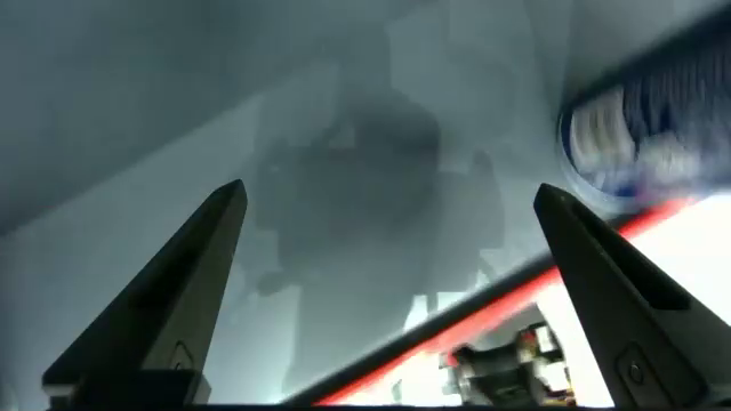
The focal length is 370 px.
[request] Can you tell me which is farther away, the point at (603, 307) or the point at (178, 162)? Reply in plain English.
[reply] The more distant is the point at (178, 162).
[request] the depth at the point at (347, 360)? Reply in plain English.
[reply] 17.7 cm, roughly.
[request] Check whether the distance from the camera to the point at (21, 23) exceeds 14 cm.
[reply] yes
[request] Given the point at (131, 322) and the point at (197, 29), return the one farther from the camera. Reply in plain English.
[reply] The point at (197, 29) sits farther back.
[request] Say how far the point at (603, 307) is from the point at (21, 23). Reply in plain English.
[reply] Just about 28.6 cm.
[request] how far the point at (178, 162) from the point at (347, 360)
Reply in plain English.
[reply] Roughly 12.8 cm in a straight line.
